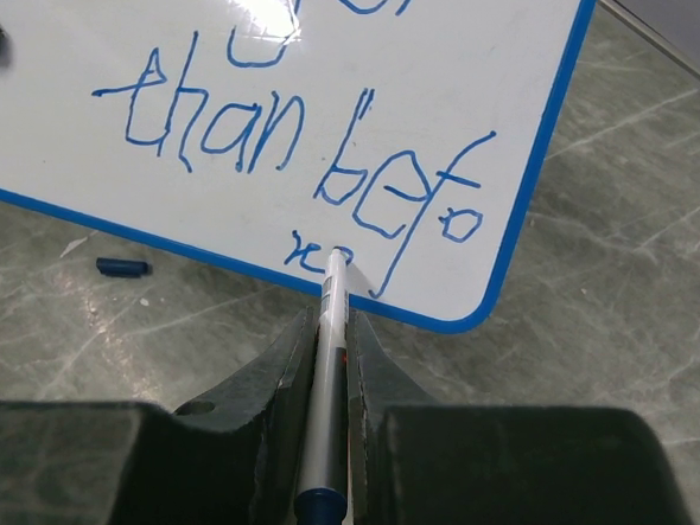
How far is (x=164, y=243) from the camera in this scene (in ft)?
0.701

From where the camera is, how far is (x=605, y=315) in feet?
1.349

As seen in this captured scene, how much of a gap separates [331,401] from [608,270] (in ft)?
1.309

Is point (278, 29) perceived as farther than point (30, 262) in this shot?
No

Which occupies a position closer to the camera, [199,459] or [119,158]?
[199,459]

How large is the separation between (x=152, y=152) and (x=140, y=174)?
0.012m

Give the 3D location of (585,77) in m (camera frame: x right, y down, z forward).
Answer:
(0.252, -0.198, 0.497)

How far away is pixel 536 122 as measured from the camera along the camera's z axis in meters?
0.189

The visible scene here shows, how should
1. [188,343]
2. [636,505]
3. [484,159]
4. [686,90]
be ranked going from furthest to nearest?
[686,90] > [188,343] > [484,159] > [636,505]

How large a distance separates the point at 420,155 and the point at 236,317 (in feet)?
0.838

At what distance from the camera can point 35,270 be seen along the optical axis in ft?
1.331

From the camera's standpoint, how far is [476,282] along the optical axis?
0.647 ft

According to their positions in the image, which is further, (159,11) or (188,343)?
(188,343)

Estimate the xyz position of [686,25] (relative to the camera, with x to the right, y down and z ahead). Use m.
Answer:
(0.364, -0.256, 0.502)

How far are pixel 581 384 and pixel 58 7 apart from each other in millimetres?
434

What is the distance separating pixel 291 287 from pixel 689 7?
552 millimetres

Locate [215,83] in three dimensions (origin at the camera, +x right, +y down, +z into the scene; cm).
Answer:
(-6.0, -7.9, 20.6)

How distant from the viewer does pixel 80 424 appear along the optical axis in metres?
0.034

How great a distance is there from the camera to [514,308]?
16.17 inches

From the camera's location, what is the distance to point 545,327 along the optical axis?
0.406 meters

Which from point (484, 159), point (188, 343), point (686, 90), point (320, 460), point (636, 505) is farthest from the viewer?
point (686, 90)

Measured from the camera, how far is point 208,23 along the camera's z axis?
20.4 centimetres

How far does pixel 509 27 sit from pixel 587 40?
411mm
